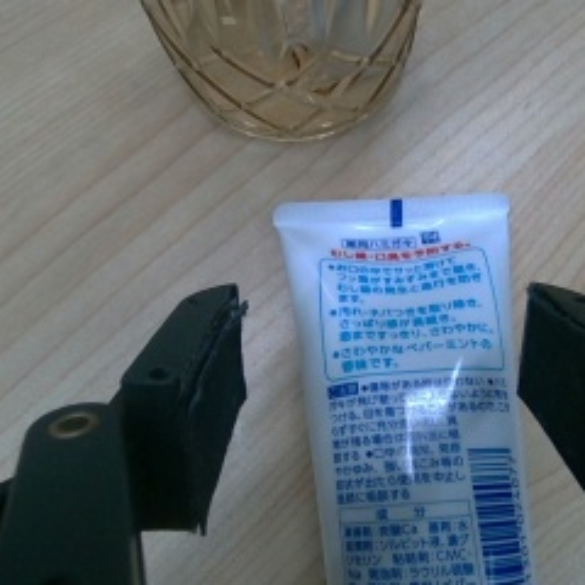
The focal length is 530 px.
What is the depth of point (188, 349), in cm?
7.7
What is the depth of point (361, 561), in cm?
10.1
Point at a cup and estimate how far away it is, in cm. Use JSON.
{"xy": [288, 64], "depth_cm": 12.1}
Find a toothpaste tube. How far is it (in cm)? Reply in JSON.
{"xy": [400, 262], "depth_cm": 13.3}
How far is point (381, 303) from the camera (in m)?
0.125
